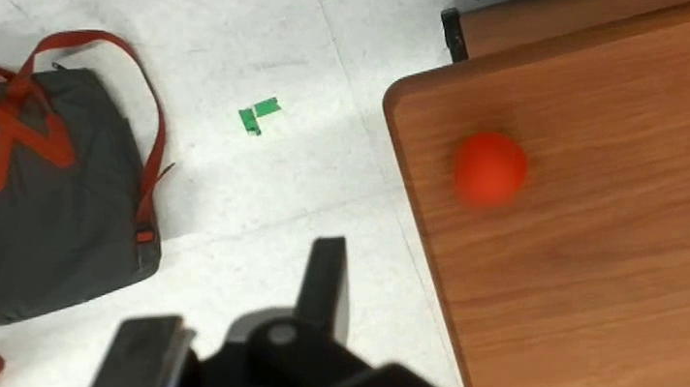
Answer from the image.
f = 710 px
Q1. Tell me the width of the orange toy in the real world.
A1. 0.045 m

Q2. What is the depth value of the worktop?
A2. 0.450 m

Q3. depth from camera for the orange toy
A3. 0.397 m

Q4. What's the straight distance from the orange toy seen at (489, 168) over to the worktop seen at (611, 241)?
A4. 0.107 m

